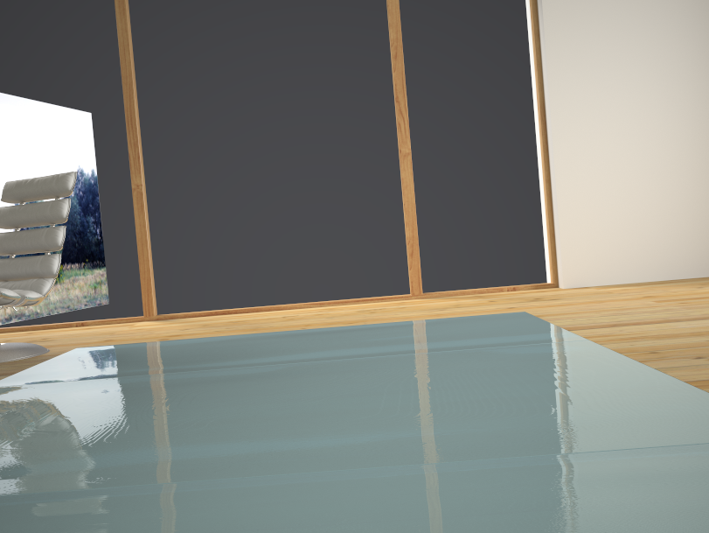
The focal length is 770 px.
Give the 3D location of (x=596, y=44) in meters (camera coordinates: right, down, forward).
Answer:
(1.61, -1.48, 5.21)

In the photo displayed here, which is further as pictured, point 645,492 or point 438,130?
point 438,130

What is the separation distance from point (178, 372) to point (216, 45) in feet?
9.91

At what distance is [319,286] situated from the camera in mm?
5415

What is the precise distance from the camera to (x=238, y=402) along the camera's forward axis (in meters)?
2.39

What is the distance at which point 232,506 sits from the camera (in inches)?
57.0

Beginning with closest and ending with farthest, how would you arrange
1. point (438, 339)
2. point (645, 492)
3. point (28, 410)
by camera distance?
point (645, 492) < point (28, 410) < point (438, 339)

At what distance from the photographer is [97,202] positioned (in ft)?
17.6

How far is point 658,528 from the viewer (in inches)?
47.8

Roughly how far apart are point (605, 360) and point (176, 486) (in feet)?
5.20

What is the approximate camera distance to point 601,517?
4.17ft

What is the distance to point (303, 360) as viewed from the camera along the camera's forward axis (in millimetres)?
3117

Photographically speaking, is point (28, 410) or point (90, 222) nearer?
point (28, 410)

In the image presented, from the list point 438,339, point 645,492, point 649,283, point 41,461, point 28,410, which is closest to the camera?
point 645,492

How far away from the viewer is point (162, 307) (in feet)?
17.8

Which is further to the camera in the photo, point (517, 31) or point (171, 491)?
point (517, 31)

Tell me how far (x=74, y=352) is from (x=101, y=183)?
5.81 feet

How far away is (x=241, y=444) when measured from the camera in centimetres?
189

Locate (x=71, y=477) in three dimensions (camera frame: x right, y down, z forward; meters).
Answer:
(-0.63, 0.47, 1.72)

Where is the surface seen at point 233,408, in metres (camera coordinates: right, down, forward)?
(-0.36, 0.42, 2.31)

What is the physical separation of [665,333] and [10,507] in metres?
2.45

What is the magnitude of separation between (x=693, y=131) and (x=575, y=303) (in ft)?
5.70

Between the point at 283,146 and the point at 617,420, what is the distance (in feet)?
12.7
